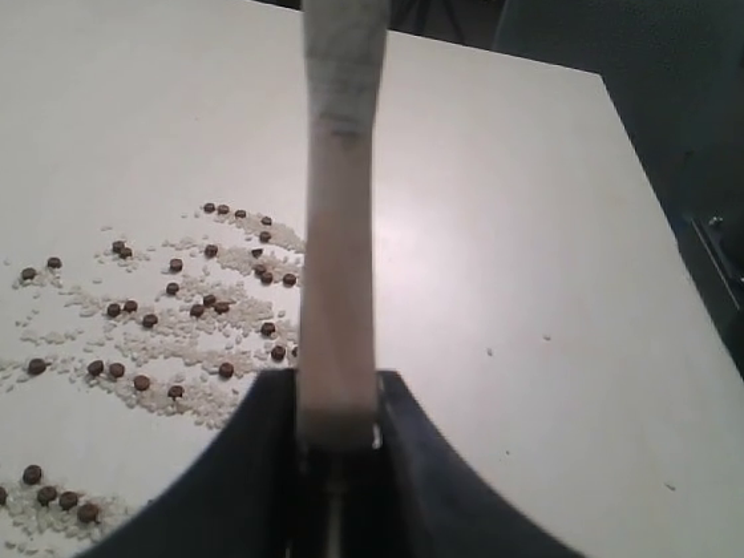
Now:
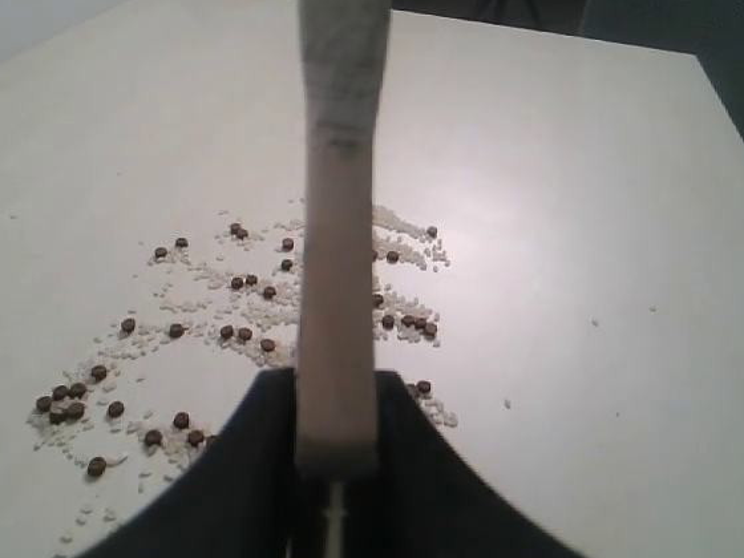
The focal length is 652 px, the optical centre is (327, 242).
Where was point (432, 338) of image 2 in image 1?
hidden
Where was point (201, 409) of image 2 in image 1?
[55, 461]
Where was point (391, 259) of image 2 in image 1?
[287, 283]
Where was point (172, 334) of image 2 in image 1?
[31, 370]
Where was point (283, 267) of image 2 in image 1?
[169, 292]
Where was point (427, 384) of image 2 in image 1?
hidden
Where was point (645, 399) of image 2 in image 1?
[536, 434]
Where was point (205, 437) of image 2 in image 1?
[58, 494]
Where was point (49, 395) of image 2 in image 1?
out of view
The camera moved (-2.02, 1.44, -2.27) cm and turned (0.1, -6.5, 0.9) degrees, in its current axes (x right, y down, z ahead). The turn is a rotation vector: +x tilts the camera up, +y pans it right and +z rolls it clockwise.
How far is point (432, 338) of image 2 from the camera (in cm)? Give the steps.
Same point in image 1: hidden, so can't triangulate
Depth by eye ≈ 36.2 cm
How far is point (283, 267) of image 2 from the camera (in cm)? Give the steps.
Same point in image 1: (169, 292)
Lens distortion: small
Without the rotation = (169, 292) rotated by (-0.1, 6.5, -0.9) degrees = (246, 294)
Disparity in x = 246 − 283 = -37 px
Pixels from centre = 246 − 327 = -81 px
Depth = (focal length × move right − pixels from centre × move ahead) / disparity = (652 × (-2.02) − (-81) × (-2.27)) / (-37) = (-1317.04 − 183.87) / (-37) = -1500.91 / (-37) = 40.6 cm
